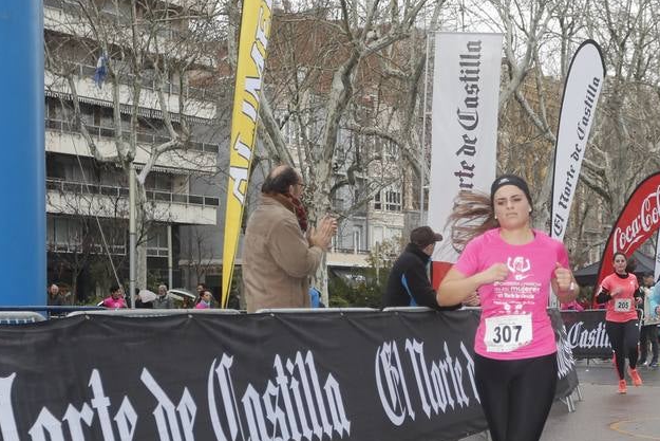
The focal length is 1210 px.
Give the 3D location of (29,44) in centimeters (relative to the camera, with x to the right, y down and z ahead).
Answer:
(-218, -127, 930)

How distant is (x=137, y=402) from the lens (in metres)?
6.40

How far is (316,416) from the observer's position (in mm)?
8176

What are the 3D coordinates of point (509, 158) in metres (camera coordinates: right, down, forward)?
(7.28, -2.54, 49.02)

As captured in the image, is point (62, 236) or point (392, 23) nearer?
point (392, 23)

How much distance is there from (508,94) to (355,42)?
8.37 meters

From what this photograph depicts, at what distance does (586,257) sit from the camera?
55995 mm

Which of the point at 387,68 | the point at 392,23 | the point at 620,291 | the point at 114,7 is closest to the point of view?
the point at 620,291

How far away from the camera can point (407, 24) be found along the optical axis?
27.7 metres

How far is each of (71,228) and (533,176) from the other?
24362mm

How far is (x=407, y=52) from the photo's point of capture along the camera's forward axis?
130ft

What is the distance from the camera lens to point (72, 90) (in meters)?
34.4

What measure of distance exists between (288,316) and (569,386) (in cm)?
829

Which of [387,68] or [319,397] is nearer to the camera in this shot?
[319,397]

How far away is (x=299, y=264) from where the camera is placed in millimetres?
8685

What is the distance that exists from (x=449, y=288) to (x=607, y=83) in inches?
1384

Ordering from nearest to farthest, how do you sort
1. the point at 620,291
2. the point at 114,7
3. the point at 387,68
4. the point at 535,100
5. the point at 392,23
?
the point at 620,291 < the point at 392,23 < the point at 114,7 < the point at 387,68 < the point at 535,100

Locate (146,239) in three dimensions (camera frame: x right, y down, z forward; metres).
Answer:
(-6.79, 0.75, 46.32)

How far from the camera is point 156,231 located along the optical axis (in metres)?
67.8

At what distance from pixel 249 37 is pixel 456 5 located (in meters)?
23.3

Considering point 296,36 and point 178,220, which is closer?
point 296,36

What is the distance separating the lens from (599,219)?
76.6 metres

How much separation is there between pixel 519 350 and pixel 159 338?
6.46ft
